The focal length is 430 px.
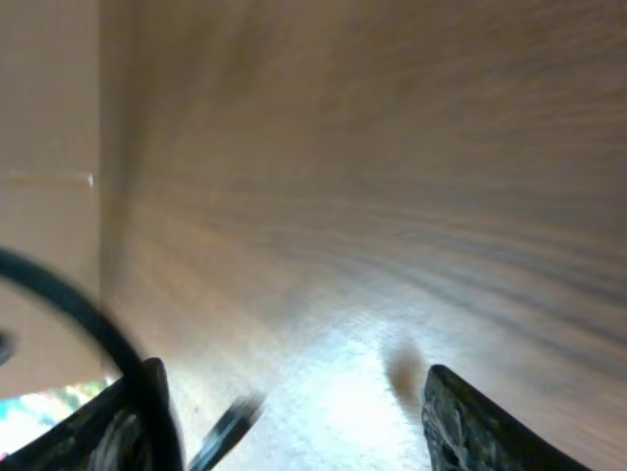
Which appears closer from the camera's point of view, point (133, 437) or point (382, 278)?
point (133, 437)

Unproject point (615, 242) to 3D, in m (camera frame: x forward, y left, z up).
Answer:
(0.120, -0.084, -0.002)

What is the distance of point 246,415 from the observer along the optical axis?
0.31m

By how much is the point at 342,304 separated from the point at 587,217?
4.68 inches

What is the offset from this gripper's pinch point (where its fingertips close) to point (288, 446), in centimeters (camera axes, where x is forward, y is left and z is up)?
(17.0, 1.3, -9.8)

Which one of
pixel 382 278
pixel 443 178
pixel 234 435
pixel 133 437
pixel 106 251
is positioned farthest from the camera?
pixel 106 251

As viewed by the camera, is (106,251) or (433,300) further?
(106,251)

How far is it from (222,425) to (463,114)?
0.997 ft

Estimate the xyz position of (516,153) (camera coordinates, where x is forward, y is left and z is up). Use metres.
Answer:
(0.141, -0.067, 0.027)

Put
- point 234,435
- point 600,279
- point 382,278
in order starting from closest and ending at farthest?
point 600,279
point 382,278
point 234,435

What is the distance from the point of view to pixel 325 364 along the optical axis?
0.23m

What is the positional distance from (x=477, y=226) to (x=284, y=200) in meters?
0.13

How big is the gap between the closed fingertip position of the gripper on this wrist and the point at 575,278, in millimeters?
91

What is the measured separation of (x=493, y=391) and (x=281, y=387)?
0.495 feet

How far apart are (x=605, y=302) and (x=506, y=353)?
0.04 meters

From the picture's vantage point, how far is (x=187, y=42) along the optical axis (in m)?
0.38

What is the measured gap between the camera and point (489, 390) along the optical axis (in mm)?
152

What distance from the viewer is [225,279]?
0.33 metres

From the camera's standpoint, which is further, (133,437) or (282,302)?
(282,302)

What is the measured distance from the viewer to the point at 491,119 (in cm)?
14.8

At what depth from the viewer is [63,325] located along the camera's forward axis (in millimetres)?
788

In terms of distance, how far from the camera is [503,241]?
0.480ft

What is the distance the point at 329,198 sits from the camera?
22.3 centimetres

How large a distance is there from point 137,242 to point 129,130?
0.16 meters

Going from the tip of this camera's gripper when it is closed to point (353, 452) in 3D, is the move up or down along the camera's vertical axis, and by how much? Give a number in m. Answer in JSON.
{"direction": "down", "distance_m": 0.074}

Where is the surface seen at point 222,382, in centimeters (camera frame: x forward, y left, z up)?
(34.3, 7.4, -12.0)

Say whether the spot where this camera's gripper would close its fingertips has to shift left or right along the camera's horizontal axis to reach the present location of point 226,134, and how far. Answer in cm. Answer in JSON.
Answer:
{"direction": "left", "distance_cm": 6.3}
